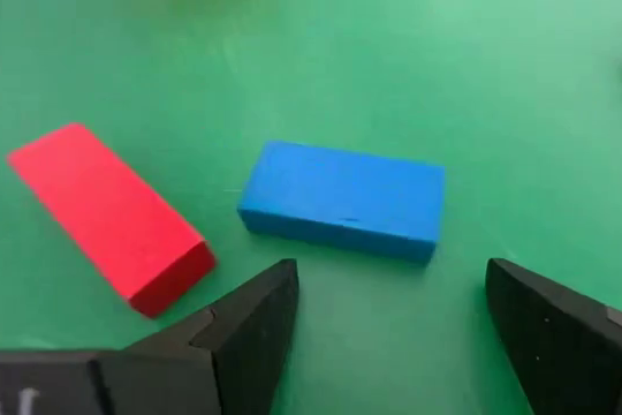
Q: If the red rectangular block at (108, 216) were shoved sideways into the small blue rectangular block at (342, 202), which side of the red rectangular block at (108, 216) would take the hit, right or left, as the camera sees it?
1. right
2. left
A: 1.
Q: Which arrow key, left or right, moves a cursor on this image from the small blue rectangular block at (342, 202) toward the red rectangular block at (108, 216)?
1. left
2. right
A: 1.
